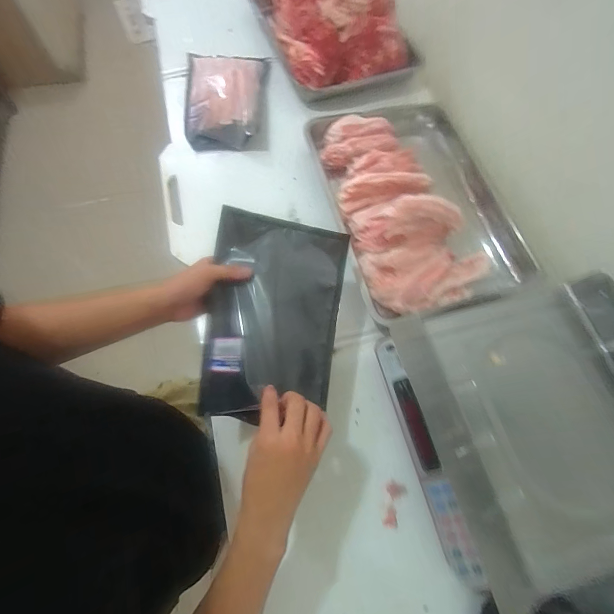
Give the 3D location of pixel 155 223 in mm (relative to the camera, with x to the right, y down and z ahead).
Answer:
(-946, -524, 2037)

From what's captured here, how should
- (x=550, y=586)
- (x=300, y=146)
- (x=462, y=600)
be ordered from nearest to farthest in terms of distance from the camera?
1. (x=550, y=586)
2. (x=462, y=600)
3. (x=300, y=146)

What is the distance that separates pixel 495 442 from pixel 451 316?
18.1 cm

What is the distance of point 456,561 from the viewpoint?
439mm

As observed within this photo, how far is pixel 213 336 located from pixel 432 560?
44.2cm

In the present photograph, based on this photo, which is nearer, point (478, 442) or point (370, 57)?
point (478, 442)

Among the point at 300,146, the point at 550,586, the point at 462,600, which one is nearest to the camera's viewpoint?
the point at 550,586

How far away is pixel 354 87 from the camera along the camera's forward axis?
0.766m

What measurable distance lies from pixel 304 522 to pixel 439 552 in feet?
0.634

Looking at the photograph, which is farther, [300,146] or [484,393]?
[300,146]

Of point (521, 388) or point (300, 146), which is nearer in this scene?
point (521, 388)

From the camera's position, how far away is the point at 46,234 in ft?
6.417

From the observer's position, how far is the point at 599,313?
488 millimetres

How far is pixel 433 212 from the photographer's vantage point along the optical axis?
22.23 inches

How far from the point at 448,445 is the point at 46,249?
237.9cm

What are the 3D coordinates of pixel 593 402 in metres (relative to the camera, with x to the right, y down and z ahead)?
(0.399, 0.133, 0.454)

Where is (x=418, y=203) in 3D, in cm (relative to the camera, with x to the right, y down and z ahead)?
(19.1, -17.8, 55.9)

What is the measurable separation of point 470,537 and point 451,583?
79 millimetres

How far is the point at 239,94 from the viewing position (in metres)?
0.742

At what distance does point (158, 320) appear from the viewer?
0.455 metres

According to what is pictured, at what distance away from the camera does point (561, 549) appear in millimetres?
390

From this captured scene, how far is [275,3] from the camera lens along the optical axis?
0.849 metres

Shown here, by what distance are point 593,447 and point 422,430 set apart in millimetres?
218
